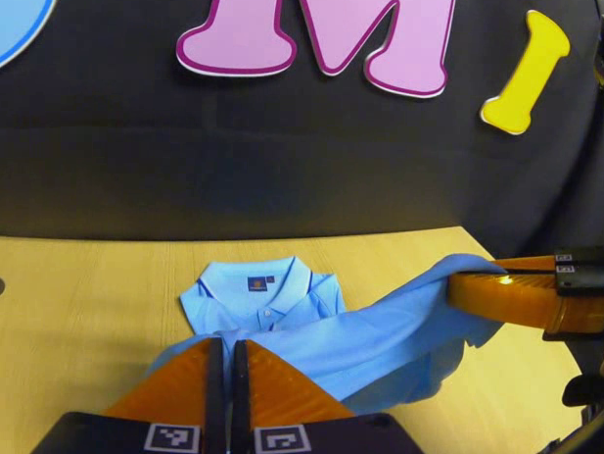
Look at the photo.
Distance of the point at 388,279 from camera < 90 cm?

yep

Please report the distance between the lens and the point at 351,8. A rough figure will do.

approximately 25 cm

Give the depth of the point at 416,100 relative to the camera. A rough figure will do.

approximately 38 cm

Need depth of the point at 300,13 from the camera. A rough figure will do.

approximately 24 cm

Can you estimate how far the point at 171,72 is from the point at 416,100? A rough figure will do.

approximately 32 cm

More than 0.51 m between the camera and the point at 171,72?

nope

